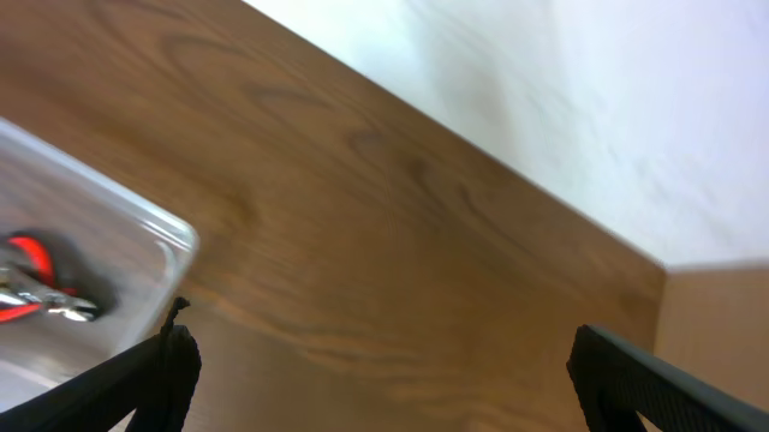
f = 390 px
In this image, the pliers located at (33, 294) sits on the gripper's left.
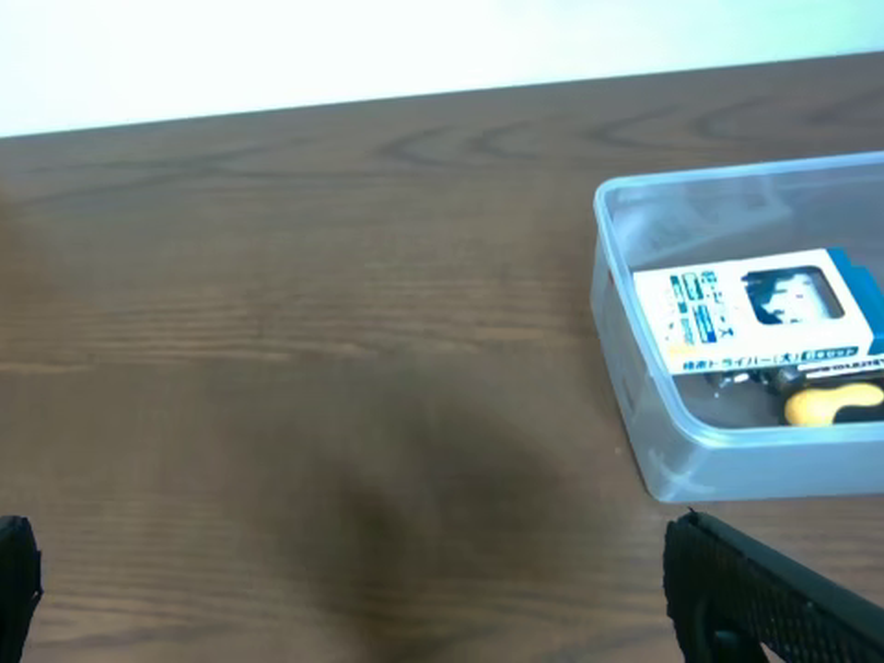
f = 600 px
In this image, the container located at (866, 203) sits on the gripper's right.
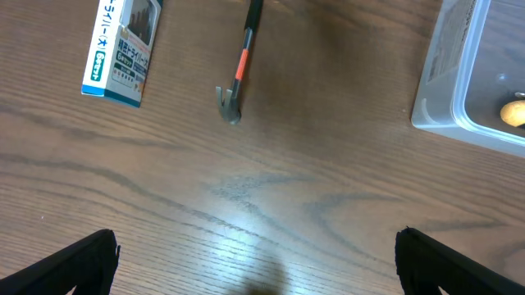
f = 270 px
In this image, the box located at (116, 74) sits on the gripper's left.
